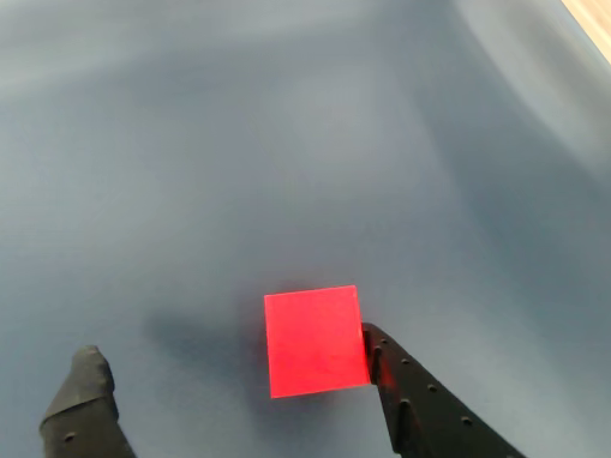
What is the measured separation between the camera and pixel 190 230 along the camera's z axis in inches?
7.00

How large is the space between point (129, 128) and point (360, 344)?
14.1 cm

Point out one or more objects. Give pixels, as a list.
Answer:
- plain bright cube (315, 341)

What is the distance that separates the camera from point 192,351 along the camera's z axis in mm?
160

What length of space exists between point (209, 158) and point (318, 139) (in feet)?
0.163

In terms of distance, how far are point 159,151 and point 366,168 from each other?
9.3cm

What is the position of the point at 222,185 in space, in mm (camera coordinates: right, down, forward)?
(-36, -19, 184)

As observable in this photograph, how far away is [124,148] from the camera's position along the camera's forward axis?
0.620 ft

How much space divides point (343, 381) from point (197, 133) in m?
0.126

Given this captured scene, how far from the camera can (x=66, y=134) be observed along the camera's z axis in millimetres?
191

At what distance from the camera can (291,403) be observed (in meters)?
0.153

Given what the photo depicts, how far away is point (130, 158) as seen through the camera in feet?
0.616

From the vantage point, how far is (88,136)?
19.1 cm

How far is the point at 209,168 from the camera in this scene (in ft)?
0.612

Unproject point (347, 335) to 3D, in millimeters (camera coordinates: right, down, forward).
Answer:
(13, 34, 131)
